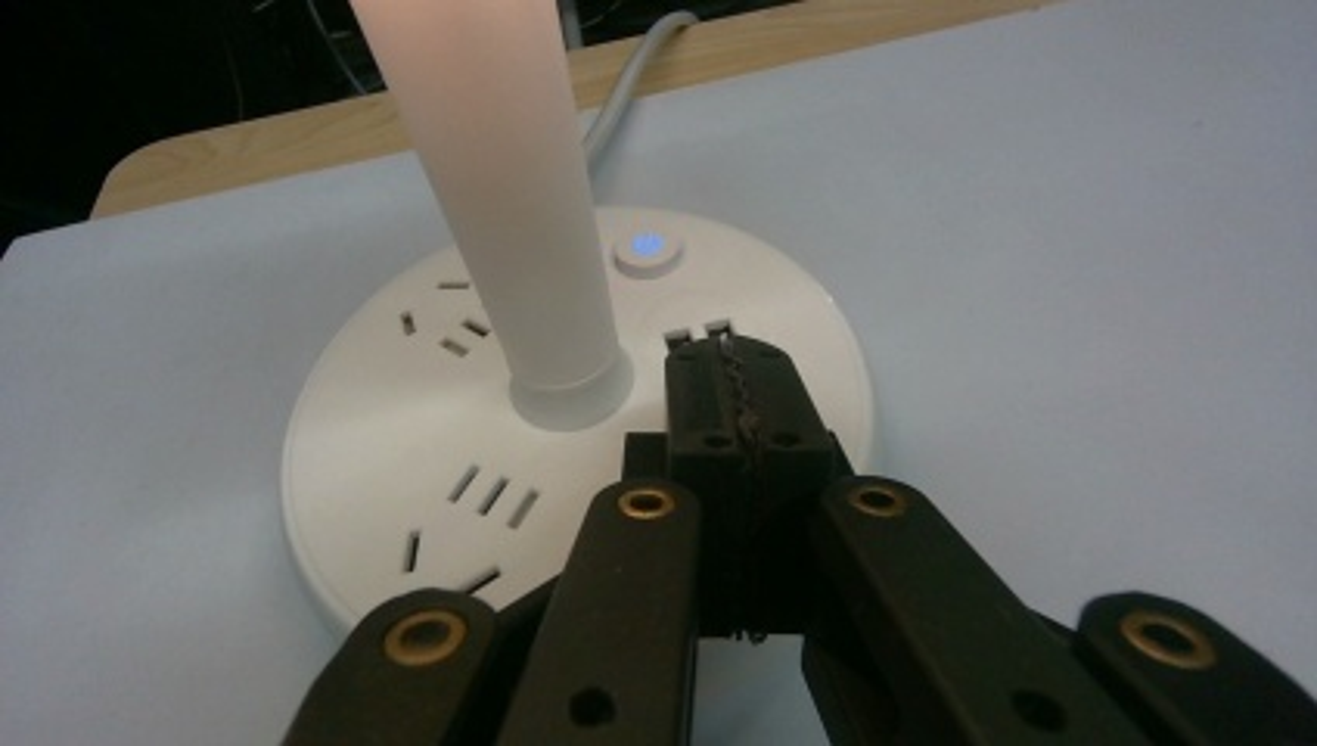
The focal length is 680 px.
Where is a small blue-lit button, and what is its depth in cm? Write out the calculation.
Position in the image: (647, 253)
Edge pixels: (616, 254), (678, 254)
Size in pixels = 678 - 616 = 62 px
Real size ≈ 1.4 cm
Distance = focal length * real size / size in pixels = 680 * 1.4 / 62 = 15.4 cm
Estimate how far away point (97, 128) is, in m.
1.08
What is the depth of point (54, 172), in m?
1.09
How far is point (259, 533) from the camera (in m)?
0.15
